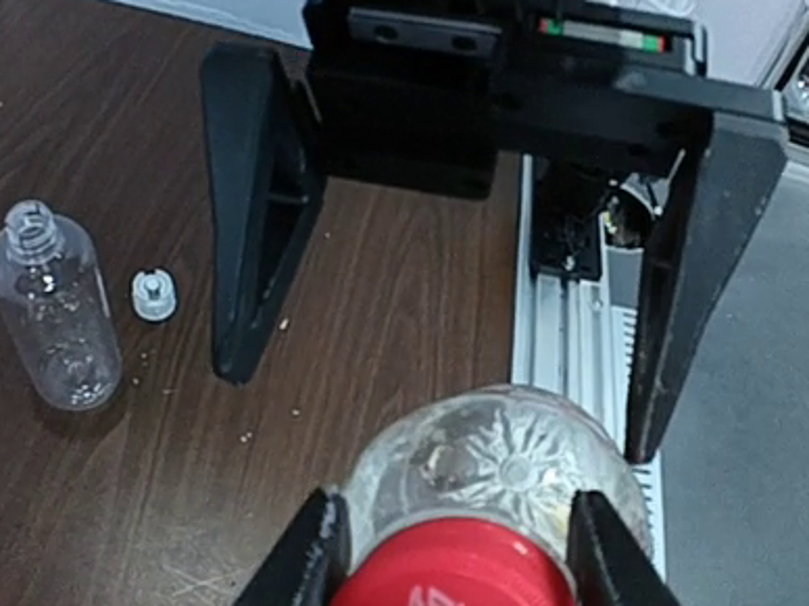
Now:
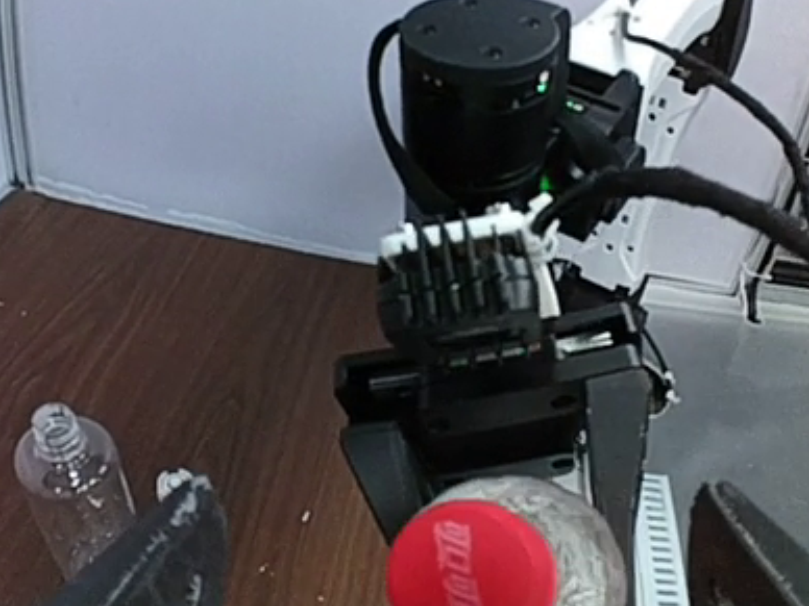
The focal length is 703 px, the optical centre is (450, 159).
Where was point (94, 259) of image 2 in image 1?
[76, 46]
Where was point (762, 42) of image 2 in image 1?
out of view
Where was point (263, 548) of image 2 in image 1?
hidden
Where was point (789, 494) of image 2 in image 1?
[763, 350]
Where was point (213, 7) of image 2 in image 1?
out of view
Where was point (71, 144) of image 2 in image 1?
out of view
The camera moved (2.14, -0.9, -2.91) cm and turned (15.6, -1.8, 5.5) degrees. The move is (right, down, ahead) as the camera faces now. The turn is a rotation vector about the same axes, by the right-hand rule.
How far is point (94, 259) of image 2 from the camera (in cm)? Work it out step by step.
Same point in image 1: (76, 46)
Lens distortion: too large to triangulate
Depth ≈ 74.4 cm
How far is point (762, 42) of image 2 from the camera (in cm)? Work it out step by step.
Same point in image 1: out of view, so can't triangulate
Depth ≈ 72.7 cm
